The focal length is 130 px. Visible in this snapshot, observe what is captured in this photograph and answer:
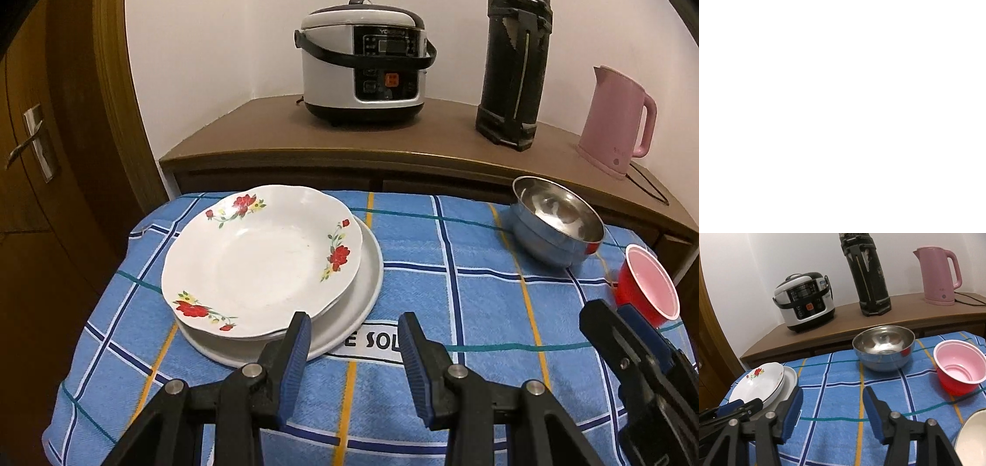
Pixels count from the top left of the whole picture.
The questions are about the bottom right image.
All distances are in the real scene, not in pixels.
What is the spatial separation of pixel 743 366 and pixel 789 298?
0.383m

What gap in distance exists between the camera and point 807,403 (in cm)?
23.1

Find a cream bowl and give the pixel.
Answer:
[982, 448]

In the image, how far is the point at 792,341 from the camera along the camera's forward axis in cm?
42.0

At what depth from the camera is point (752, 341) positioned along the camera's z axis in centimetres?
56.9

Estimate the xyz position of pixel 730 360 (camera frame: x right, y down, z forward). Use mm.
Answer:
(-475, 40, 411)

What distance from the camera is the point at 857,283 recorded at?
15.61 inches

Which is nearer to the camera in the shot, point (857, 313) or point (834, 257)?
point (857, 313)

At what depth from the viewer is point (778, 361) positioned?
44.3 centimetres

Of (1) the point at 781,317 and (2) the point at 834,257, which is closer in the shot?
(2) the point at 834,257

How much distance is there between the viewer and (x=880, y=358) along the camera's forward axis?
0.211m

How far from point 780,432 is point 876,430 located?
0.196ft

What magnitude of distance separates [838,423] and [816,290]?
0.401 m

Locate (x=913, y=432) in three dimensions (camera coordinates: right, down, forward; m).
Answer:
(0.047, 0.051, 0.063)

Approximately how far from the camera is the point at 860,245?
0.300 meters

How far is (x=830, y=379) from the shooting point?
0.898 ft

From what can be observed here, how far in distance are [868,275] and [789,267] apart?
1.761 ft

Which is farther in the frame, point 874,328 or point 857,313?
point 857,313
